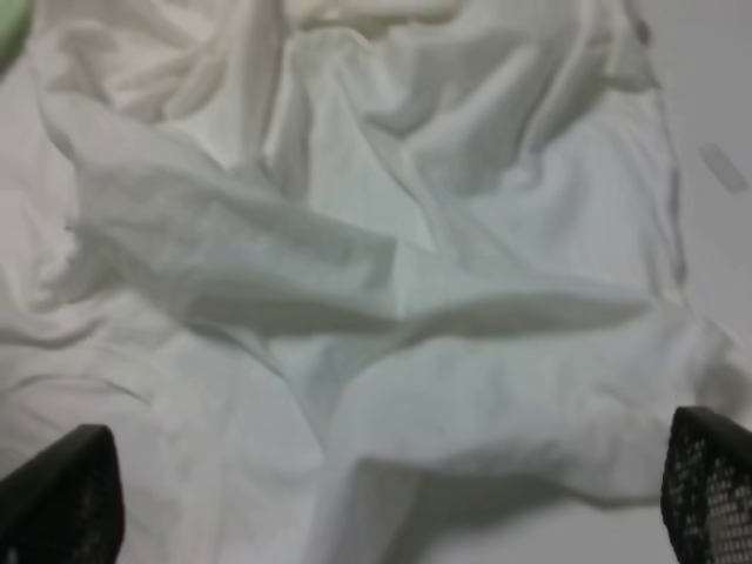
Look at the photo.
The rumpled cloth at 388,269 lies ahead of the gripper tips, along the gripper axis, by 24.4 centimeters.
